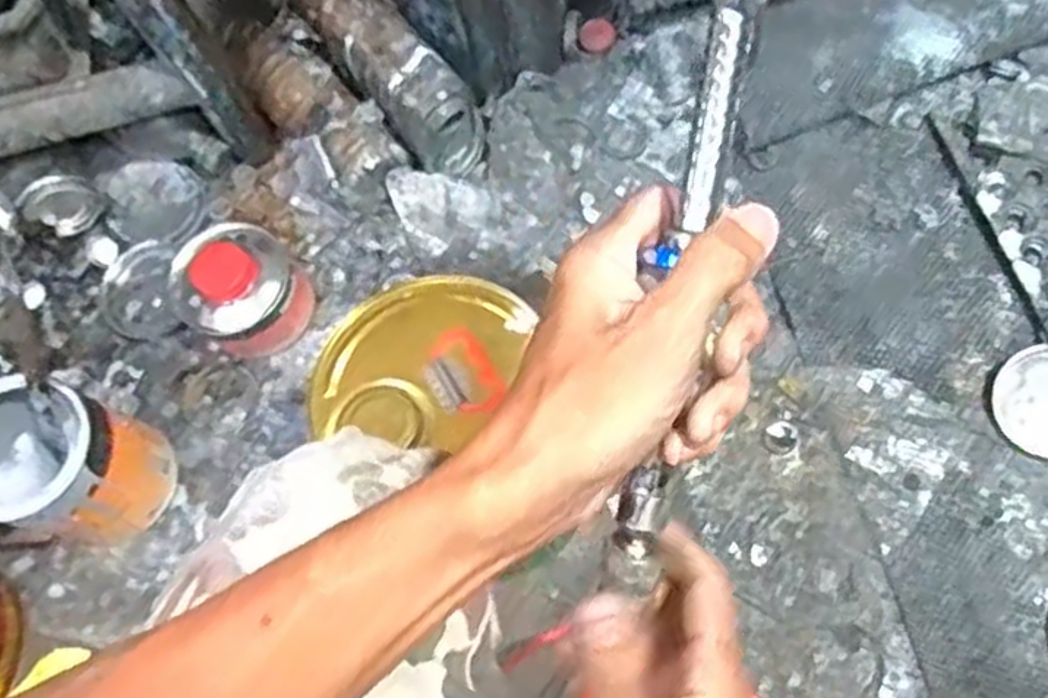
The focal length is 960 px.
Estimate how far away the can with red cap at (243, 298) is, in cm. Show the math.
Opposite edges: (170, 290), (314, 290)
Actual size ≈ 12.6 cm
Size in the image = 314 - 170 = 144 px
Depth = focal length · actual size / size in the image = 960 · 12.6 / 144 = 84.0 cm
